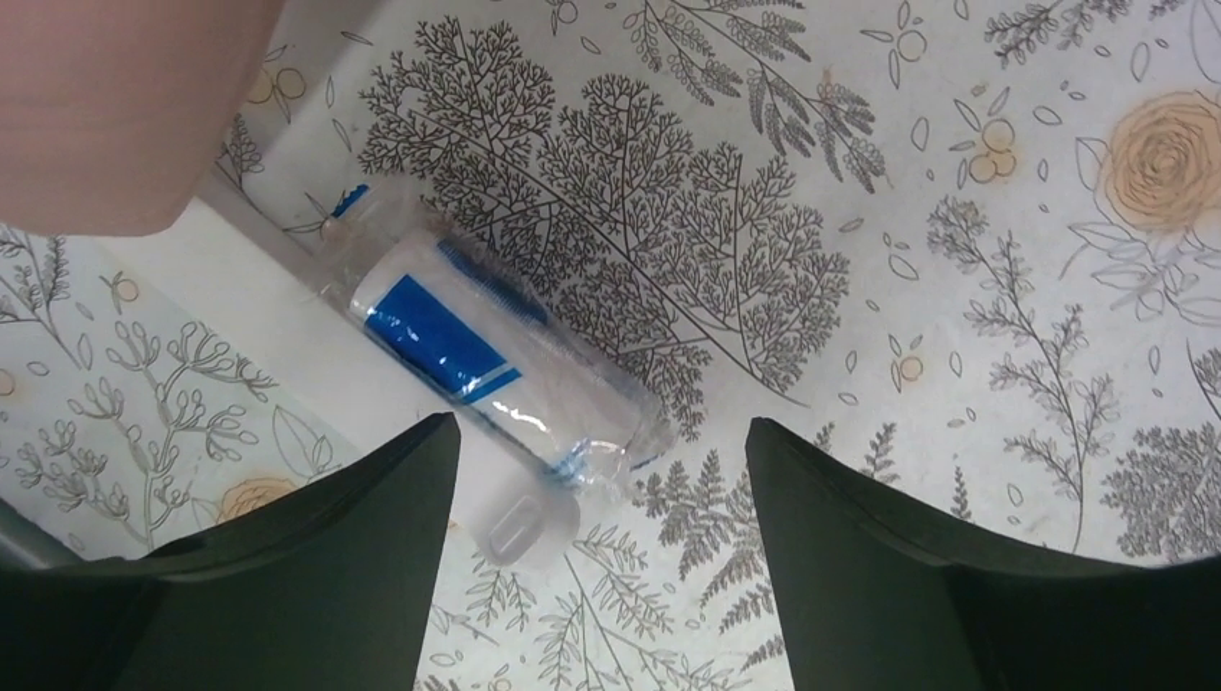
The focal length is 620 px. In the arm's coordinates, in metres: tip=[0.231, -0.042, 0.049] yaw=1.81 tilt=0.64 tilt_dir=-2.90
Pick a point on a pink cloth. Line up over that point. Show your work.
Pink cloth: at (128, 72)
Spot straight below the gripper: (605, 394)
Gap right in the picture ≈ -0.067 m
Gap up in the picture ≈ 0.071 m
Picture right, in the arm's axes = (cos(yaw), sin(yaw)) = (cos(1.81), sin(1.81)) = (-0.237, 0.972)
Picture up, in the arm's axes = (-sin(yaw), cos(yaw)) = (-0.972, -0.237)
Move = gap right * picture right + gap up * picture up = -0.067 * (-0.237, 0.972) + 0.071 * (-0.972, -0.237) = (-0.053, -0.082) m
Target = tip + move = (0.231, -0.042) + (-0.053, -0.082) = (0.178, -0.124) m
Length of the move = sqrt((-0.053)^2 + (-0.082)^2) = 0.098 m
Lined up before the move (within 0.02 m)? 0.098 >= 0.02, so no
